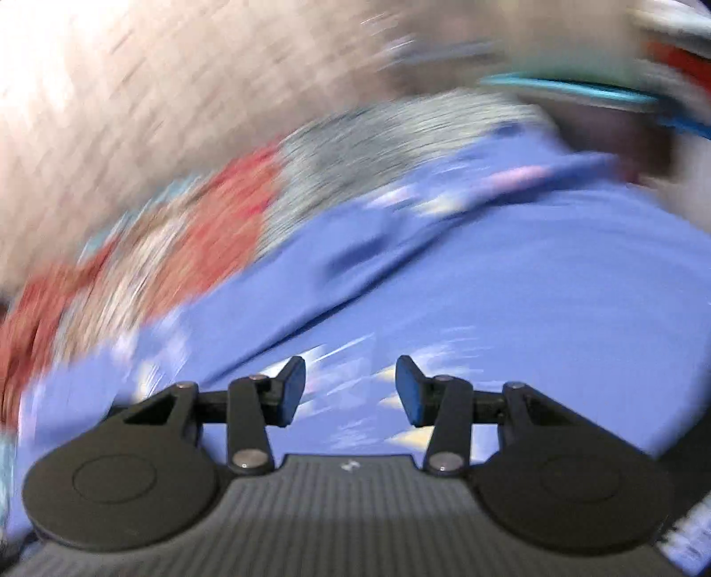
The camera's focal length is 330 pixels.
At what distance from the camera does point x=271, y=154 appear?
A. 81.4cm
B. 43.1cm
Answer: A.
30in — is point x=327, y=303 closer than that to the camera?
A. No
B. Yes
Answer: B.
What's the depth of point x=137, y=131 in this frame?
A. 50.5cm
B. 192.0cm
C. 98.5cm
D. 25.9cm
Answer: C.
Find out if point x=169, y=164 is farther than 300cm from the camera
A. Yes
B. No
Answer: B.
